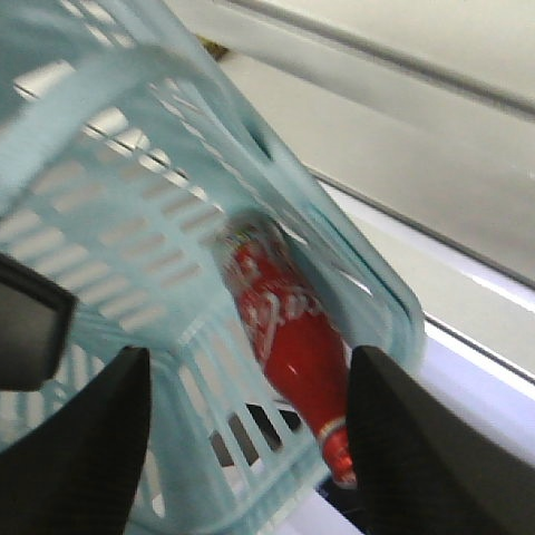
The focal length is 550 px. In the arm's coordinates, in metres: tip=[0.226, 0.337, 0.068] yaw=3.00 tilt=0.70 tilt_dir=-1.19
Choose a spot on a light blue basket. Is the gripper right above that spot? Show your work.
Light blue basket: pixel (73, 130)
Going straight down, the gripper lands at: (357, 382)
Gap right in the image ≈ -0.026 m
Gap up in the image ≈ 0.050 m
Image right, in the arm's axes = (cos(yaw), sin(yaw)) = (cos(3.00), sin(3.00)) = (-0.990, 0.141)
Image up, in the arm's axes = (-sin(yaw), cos(yaw)) = (-0.141, -0.990)
Move = gap right · image right + gap up · image up = -0.026 · (-0.990, 0.141) + 0.050 · (-0.141, -0.990) = (0.019, -0.053) m
New position = tip + move = (0.226, 0.337) + (0.019, -0.053) = (0.245, 0.284) m
Distance to move = √(0.019² + (-0.053)²) = 0.056 m
Lined up (within 0.02 m)? 0.056 ≥ 0.02, so no
